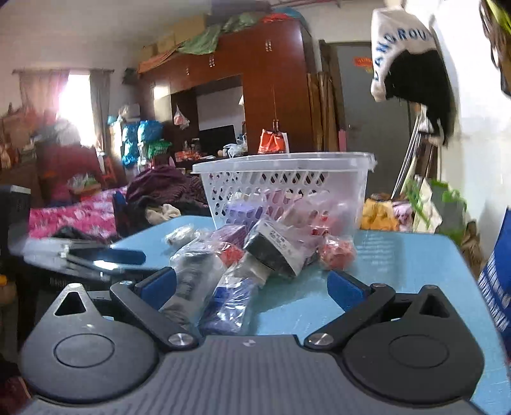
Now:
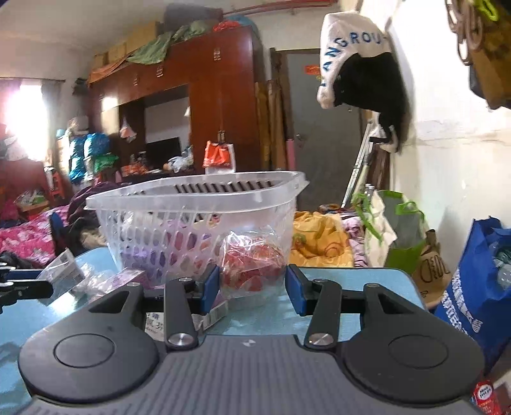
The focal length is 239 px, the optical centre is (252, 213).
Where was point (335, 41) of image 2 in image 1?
[385, 37]
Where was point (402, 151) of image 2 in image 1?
[448, 144]
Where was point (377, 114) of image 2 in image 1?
[425, 108]
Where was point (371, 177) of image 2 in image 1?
[420, 168]
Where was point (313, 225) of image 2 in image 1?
[367, 210]
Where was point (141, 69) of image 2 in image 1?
[193, 59]
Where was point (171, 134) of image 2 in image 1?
[224, 122]
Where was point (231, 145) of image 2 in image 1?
[284, 134]
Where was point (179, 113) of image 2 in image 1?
[232, 102]
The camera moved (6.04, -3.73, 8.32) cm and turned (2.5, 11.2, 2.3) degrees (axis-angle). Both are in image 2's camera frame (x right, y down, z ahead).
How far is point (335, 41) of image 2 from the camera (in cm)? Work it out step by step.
Same point in image 1: (385, 37)
Lens distortion: too large to triangulate
Depth ≈ 92.4 cm
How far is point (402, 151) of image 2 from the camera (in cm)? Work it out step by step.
Same point in image 1: (448, 144)
Lens distortion: too large to triangulate
Depth ≈ 112.4 cm
